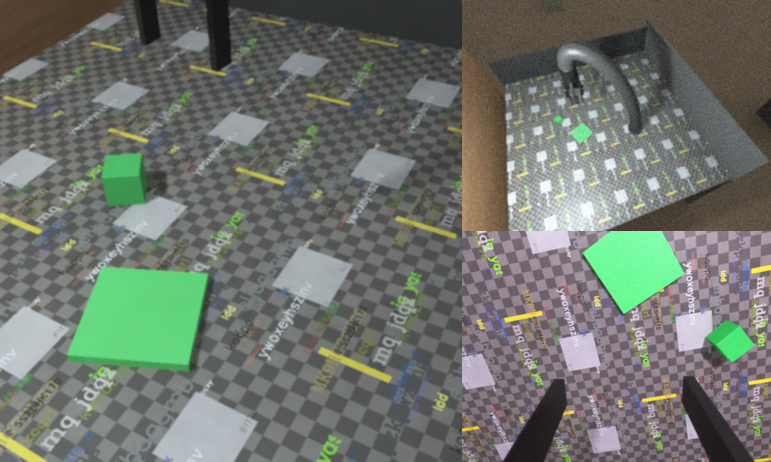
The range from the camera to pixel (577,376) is 342 mm.
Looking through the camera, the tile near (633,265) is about 276 mm away.
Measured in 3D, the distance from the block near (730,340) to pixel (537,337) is 272 mm.
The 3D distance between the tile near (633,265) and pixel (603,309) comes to 73 mm.
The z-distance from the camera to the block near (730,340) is 281 mm.
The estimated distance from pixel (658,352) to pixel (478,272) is 277 mm.
